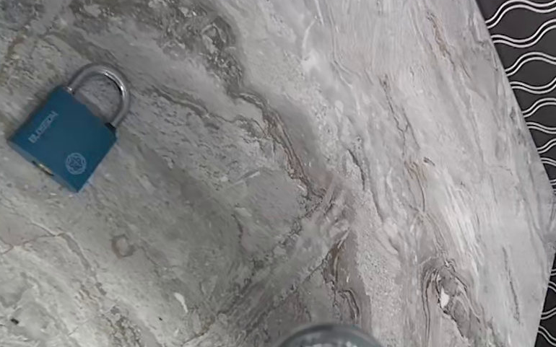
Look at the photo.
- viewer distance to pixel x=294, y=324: 37cm
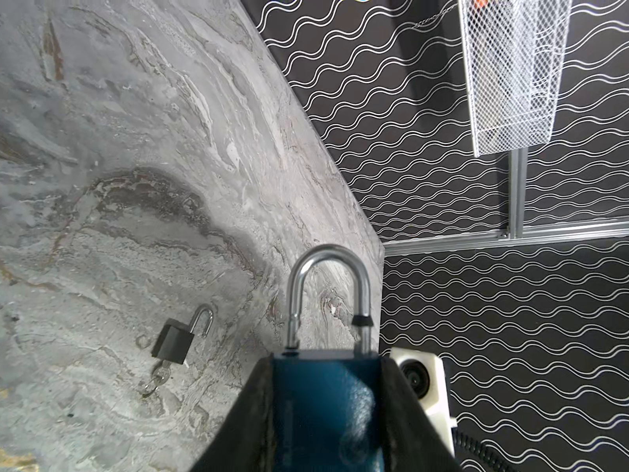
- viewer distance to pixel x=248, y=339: 37cm
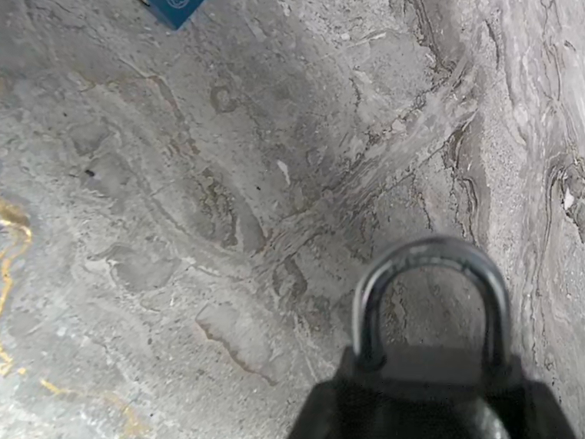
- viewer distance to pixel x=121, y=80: 24cm
